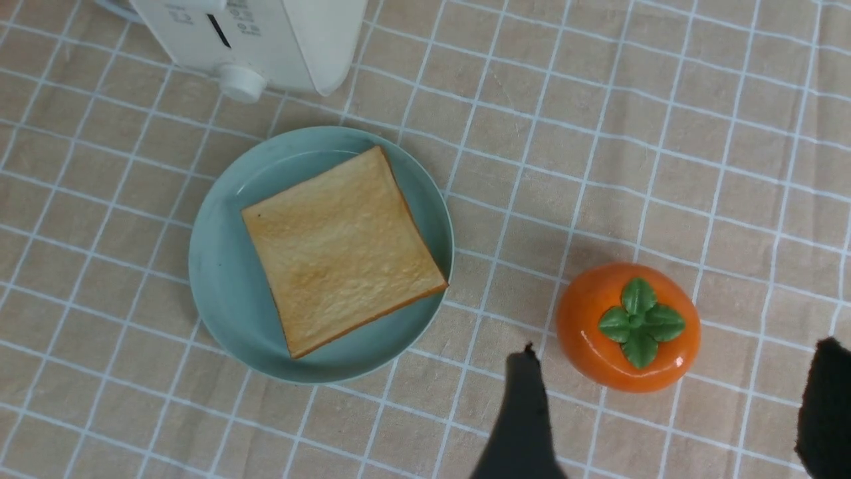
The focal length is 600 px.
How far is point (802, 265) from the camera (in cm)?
43.0
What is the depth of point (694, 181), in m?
0.447
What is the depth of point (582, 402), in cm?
41.2
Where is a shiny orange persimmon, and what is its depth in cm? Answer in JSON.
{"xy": [592, 295], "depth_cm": 37.2}
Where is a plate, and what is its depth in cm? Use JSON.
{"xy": [302, 152], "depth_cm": 44.7}
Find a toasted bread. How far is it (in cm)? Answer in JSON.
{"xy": [347, 261], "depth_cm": 40.3}
